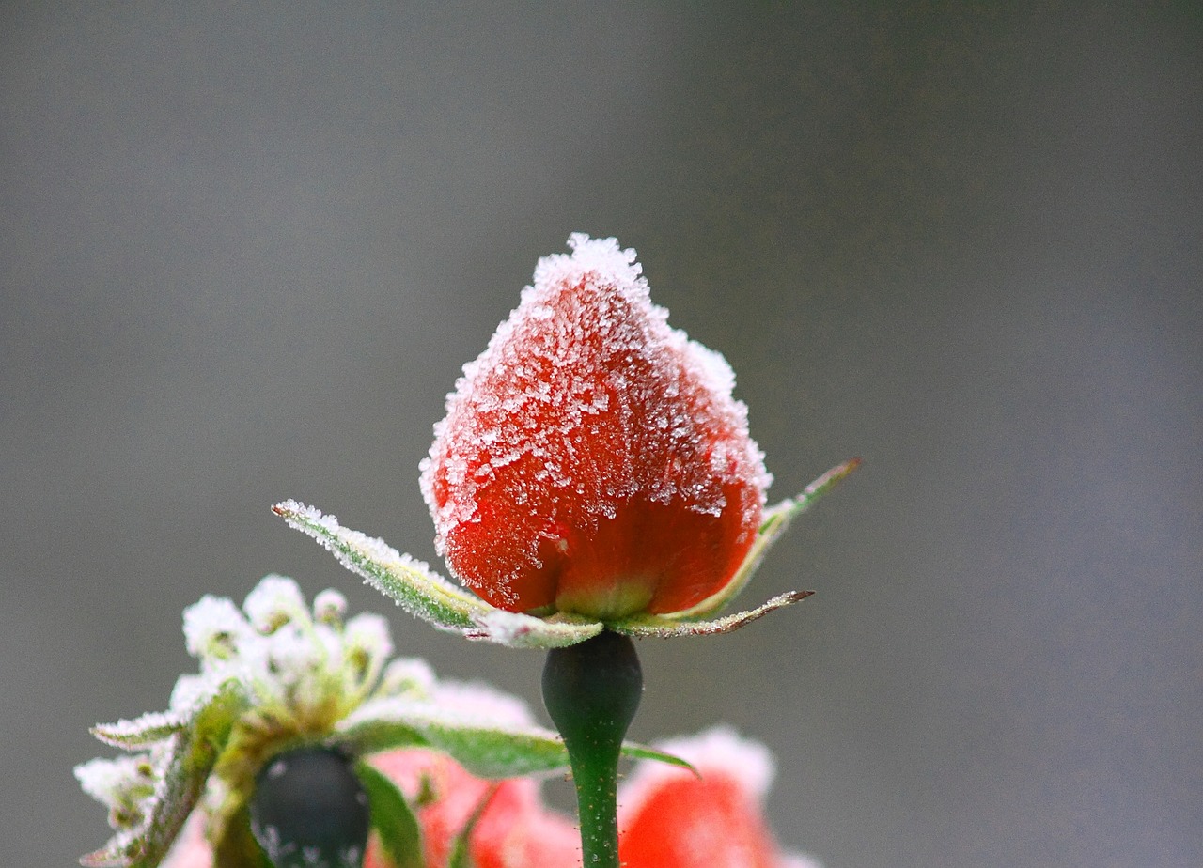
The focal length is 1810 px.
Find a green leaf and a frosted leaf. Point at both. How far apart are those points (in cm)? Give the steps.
Green leaf: pixel (466, 739), depth ~ 14.8 cm
Frosted leaf: pixel (430, 587), depth ~ 13.4 cm
Difference across the image ~ 1.4 cm
Depth difference = 14.8 - 13.4 = 1.4 cm
Total distance = sqrt(difference across the image**2 + depth difference**2) = sqrt(1.4**2 + 1.4**2) = 2.0 cm
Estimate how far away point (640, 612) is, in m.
0.138
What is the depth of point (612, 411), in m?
0.132
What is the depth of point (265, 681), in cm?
15.7
